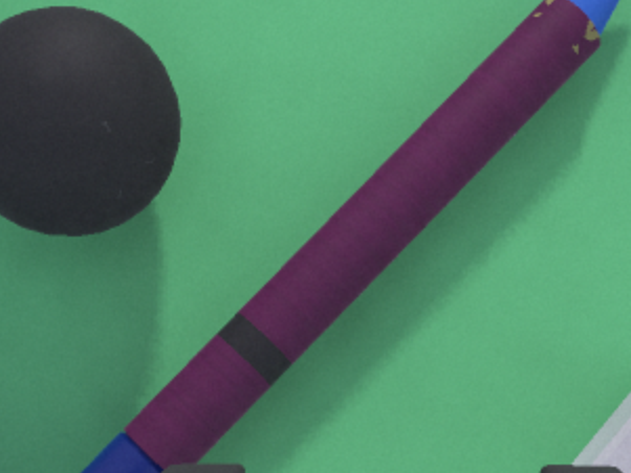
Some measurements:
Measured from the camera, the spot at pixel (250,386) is 9 inches away.
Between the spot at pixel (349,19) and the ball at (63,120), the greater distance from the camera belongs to the spot at pixel (349,19).
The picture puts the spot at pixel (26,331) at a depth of 9 inches.
